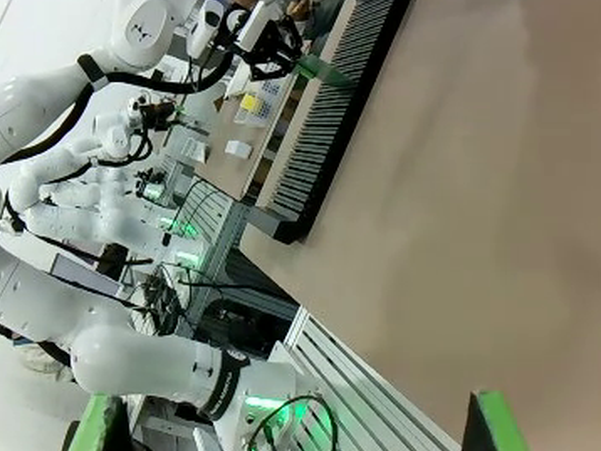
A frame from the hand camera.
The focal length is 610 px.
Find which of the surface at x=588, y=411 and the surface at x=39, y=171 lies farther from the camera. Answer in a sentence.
The surface at x=39, y=171 is the more distant one.
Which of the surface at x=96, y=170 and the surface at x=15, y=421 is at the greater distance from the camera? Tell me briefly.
The surface at x=15, y=421, I'd say.
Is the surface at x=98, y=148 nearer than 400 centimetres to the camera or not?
Yep.
